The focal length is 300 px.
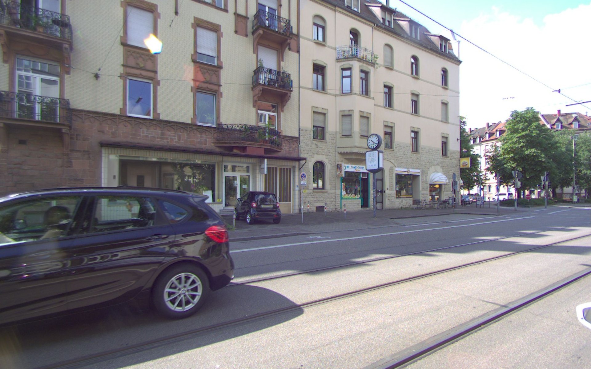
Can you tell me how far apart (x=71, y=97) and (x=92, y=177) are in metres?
3.66

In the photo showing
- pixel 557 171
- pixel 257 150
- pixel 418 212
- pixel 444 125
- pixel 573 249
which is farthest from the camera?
pixel 557 171

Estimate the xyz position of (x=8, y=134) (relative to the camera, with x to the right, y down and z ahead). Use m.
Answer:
(-12.18, -2.12, 12.76)

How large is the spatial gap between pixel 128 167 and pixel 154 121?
2.59 meters

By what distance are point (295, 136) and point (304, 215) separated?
19.0ft

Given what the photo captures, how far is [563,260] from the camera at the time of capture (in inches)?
261

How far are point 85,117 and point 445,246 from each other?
16004 mm

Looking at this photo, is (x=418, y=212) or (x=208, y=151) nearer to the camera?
(x=208, y=151)

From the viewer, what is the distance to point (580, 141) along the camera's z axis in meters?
53.8

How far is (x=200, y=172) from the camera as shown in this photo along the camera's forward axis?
2279 centimetres

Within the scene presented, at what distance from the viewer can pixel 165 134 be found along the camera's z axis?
16.3 m

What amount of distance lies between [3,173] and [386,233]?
15.8 meters

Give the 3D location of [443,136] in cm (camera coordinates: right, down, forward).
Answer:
(1537, -506, 3192)

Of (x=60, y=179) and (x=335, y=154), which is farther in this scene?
(x=335, y=154)

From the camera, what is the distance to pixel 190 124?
55.6 feet

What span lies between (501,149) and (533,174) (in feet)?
21.5

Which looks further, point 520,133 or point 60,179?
point 520,133

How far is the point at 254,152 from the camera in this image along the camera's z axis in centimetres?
1816

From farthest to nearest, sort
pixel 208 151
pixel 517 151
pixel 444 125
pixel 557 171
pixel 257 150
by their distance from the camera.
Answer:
pixel 557 171 → pixel 517 151 → pixel 444 125 → pixel 257 150 → pixel 208 151

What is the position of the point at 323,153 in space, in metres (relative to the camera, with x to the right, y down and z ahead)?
(1.93, -2.35, 22.35)

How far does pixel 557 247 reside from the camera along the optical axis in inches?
324

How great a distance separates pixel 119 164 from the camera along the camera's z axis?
49.2 ft

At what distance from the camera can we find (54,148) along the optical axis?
44.7ft
